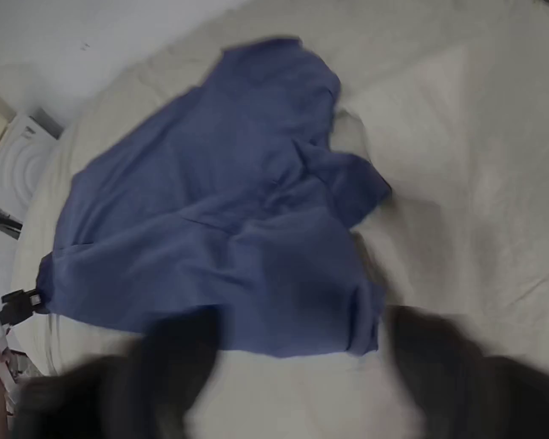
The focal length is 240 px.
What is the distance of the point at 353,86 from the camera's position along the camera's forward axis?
9.52 inches

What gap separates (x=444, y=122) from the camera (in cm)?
18.1

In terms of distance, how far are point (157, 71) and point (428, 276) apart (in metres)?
0.76

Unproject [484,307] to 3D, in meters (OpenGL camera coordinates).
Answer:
(0.148, -0.068, -0.122)

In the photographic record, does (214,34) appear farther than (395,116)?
Yes

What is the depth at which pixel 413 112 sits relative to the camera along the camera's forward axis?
19.8cm

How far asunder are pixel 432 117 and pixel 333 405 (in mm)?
273

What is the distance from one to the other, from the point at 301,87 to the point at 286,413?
1.083 feet

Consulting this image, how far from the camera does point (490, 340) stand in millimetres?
111

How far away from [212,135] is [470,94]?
30.9cm

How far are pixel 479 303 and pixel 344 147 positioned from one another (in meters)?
0.18

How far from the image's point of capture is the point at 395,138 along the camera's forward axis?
0.643ft

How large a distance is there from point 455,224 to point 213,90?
34.7 centimetres

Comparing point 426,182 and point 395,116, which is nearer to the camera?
point 426,182

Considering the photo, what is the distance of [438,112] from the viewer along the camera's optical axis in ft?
0.61

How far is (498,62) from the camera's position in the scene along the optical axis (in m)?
0.17

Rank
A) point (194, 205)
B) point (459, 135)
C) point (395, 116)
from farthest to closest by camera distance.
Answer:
1. point (194, 205)
2. point (395, 116)
3. point (459, 135)

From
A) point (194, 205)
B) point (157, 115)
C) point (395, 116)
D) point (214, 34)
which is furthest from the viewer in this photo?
point (214, 34)

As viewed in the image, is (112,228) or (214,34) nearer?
(112,228)

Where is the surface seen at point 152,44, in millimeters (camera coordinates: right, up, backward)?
(-567, 746, -800)

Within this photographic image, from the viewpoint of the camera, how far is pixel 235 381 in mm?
189

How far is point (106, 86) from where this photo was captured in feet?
2.84

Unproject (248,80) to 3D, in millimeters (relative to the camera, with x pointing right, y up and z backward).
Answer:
(-40, 192, -301)
